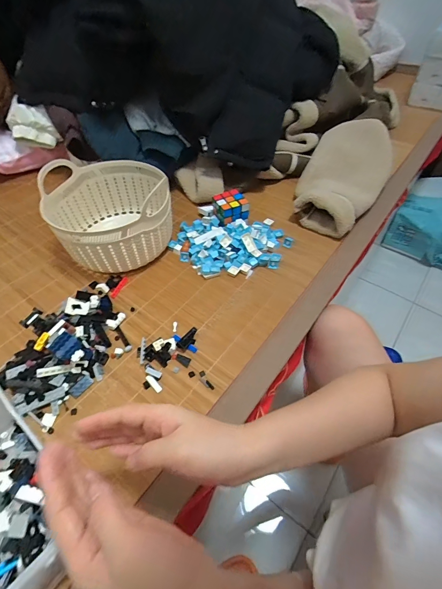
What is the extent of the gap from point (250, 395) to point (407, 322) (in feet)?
3.173

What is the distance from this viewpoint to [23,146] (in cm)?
80.1

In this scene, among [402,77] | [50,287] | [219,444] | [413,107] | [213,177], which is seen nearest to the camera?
[219,444]

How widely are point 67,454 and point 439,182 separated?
1.553 metres

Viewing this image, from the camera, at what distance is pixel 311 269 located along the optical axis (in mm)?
609

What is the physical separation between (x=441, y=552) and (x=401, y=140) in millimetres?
1029

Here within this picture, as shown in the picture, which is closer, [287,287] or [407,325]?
[287,287]

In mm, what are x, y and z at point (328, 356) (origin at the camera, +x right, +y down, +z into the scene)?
(178, 103, 520)

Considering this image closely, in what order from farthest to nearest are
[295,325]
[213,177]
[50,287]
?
[213,177], [50,287], [295,325]

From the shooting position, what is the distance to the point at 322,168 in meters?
0.742

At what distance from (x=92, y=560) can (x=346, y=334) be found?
1.420 feet

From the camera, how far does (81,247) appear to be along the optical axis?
541mm

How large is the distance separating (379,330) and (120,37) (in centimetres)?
118.8

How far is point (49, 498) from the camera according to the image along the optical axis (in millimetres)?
232

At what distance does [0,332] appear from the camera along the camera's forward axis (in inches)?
21.13

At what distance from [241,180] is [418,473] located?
67.1 cm

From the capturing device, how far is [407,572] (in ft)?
0.773

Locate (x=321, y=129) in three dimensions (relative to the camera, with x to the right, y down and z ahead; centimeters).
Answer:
(27.3, -44.9, 82.7)

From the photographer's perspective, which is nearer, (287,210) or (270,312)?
(270,312)

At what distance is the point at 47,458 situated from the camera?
0.248 meters

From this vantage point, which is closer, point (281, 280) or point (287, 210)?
point (281, 280)

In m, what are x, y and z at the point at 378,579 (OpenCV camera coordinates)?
(0.128, 0.230, 0.260)

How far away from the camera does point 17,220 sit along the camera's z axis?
731mm
